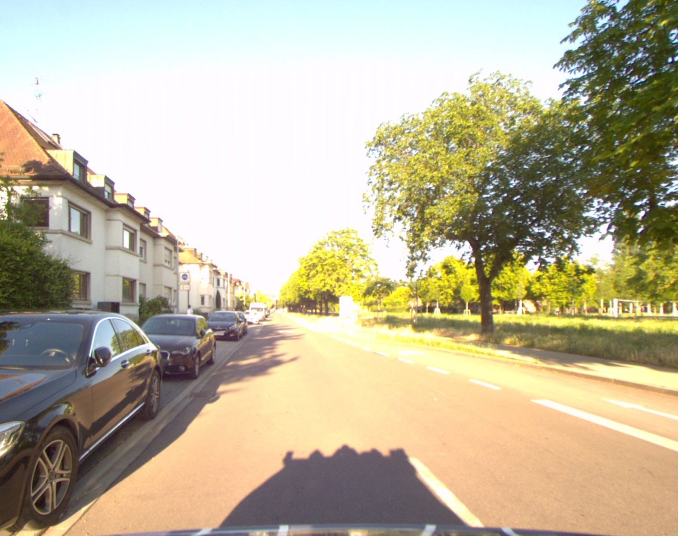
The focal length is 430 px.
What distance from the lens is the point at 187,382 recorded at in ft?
30.3

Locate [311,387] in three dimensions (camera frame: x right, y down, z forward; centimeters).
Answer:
(-62, 254, 903)

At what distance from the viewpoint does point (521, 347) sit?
51.5 feet

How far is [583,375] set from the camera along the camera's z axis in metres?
9.73

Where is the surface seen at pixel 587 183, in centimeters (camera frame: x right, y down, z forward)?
(651, -219, 1286)

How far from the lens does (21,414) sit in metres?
2.77

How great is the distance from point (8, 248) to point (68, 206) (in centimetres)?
1093

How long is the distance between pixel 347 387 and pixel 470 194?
1128 cm

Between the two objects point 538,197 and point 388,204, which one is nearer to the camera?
point 538,197

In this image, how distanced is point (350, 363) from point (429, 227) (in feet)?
23.4

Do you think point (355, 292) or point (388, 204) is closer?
point (388, 204)

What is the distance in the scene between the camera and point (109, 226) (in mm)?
22201

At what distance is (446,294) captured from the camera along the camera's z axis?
82.9 m

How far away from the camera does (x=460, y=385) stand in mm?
8982

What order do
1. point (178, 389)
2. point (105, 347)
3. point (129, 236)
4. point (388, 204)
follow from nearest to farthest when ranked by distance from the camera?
point (105, 347)
point (178, 389)
point (388, 204)
point (129, 236)

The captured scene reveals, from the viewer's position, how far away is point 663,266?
36.9 m

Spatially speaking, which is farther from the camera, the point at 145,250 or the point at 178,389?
the point at 145,250

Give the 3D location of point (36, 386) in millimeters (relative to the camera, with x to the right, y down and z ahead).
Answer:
(-2555, 992, 3284)

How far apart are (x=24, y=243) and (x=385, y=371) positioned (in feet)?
34.6

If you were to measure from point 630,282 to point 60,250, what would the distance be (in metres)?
42.7

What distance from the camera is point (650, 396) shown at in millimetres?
7692

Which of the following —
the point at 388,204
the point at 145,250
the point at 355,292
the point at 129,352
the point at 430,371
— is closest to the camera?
the point at 129,352

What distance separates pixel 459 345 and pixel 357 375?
7673mm
